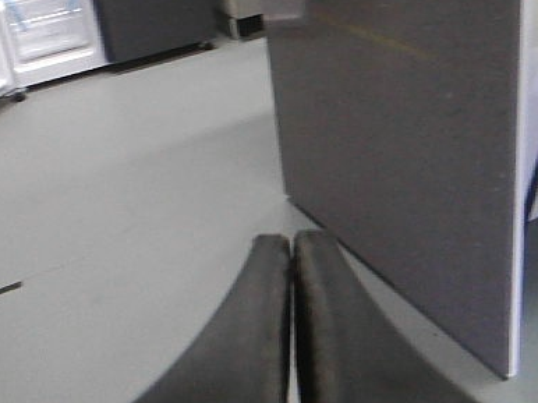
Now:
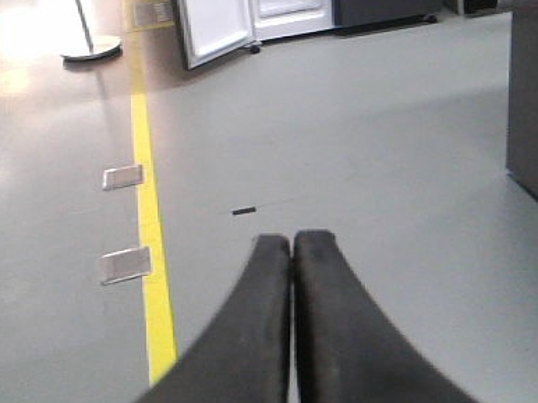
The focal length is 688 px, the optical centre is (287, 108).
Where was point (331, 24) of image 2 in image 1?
[103, 61]
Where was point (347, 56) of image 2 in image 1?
[122, 93]
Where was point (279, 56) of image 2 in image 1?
[48, 101]
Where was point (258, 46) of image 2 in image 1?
[23, 93]
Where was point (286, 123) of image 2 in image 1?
[56, 177]
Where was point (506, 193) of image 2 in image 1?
[286, 218]
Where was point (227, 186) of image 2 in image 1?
out of view
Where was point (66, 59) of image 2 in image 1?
out of view
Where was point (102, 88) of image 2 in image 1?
out of view
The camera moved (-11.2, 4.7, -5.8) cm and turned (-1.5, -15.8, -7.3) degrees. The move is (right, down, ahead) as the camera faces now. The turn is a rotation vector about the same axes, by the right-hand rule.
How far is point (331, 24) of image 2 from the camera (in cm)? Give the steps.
Same point in image 1: (103, 61)
Lens distortion: small
Corrected for the turn = (103, 61) rotated by (1.5, 15.8, 7.3) degrees = (305, 34)
Shift in x = 305 - 331 = -26 px
Pixels from centre = 305 - 287 = 18 px
Depth = (focal length × move right - pixels from centre × move ahead) / shift = (688 × (-11.2) - 18 × (-5.8)) / (-26) = (-7705.6 - (-104.4)) / (-26) = -7601.2 / (-26) = 292.4 cm
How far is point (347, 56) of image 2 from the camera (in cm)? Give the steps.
Same point in image 1: (122, 93)
Lens distortion: small
Corrected for the turn = (122, 93) rotated by (1.5, 15.8, 7.3) degrees = (319, 67)
Shift in x = 319 - 347 = -28 px
Pixels from centre = 319 - 287 = 32 px
Depth = (focal length × move right - pixels from centre × move ahead) / shift = (688 × (-11.2) - 32 × (-5.8)) / (-28) = (-7705.6 - (-185.6)) / (-28) = -7520 / (-28) = 268.6 cm
